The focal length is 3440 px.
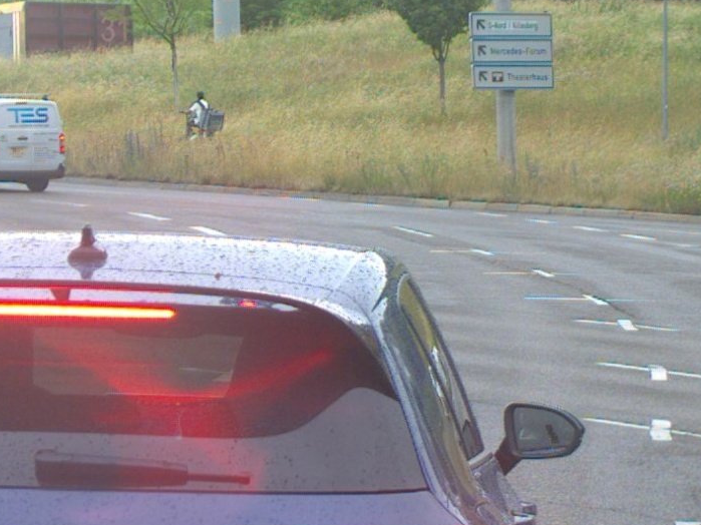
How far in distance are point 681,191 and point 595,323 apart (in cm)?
3012

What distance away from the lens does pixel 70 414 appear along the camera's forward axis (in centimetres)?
583

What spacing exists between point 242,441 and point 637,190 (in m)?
58.1

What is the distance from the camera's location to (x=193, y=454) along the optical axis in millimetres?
5822

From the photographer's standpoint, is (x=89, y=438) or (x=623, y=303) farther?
(x=623, y=303)

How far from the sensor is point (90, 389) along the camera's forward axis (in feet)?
19.0

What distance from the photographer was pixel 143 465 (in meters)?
5.81

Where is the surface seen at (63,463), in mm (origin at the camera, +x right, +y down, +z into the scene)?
(-478, 334, 5720)

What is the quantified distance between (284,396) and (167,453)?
0.78 feet

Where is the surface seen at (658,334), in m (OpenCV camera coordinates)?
(2.72, 0.63, 30.57)

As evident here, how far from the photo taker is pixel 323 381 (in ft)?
19.2

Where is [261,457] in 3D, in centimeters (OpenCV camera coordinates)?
(-15, 33, 587)

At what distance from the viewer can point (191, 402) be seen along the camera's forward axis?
5.76 meters

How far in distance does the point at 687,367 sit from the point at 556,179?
3852 centimetres

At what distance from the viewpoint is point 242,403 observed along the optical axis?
5.77 meters

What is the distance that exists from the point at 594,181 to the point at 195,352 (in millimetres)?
58937

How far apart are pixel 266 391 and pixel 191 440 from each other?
0.53ft

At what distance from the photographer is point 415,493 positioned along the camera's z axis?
574 cm

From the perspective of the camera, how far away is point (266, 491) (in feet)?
19.0
